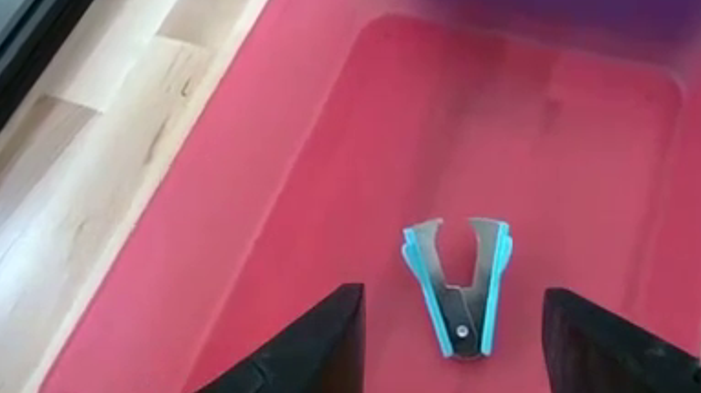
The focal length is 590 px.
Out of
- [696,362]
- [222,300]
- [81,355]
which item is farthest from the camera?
[222,300]

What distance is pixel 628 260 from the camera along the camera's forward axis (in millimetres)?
238

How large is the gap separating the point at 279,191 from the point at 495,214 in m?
0.101

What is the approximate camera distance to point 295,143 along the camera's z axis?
292 mm

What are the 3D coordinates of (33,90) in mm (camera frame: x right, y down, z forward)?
(-174, -58, 342)

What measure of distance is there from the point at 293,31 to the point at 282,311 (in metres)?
0.125

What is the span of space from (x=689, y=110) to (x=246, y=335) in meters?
0.223

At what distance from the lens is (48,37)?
1.139ft

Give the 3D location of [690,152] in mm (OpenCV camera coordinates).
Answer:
(151, -20, 251)

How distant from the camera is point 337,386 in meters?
0.082

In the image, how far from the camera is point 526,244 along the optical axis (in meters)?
0.250

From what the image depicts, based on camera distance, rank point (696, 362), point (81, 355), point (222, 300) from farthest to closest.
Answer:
point (222, 300), point (81, 355), point (696, 362)

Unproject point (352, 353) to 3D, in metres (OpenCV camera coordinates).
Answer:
(0.000, 0.024, 0.091)

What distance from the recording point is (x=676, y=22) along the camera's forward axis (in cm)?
24.4

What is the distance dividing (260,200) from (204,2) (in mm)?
137

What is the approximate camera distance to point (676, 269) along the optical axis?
23.2 centimetres

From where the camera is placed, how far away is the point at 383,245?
26.3 cm

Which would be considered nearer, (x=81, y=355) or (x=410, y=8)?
(x=81, y=355)

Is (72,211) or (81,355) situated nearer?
(81,355)

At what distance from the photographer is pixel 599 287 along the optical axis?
23.6 cm

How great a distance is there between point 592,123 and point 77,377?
0.772 ft

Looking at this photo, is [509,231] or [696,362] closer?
[696,362]

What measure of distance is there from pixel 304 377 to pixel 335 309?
0.024 m
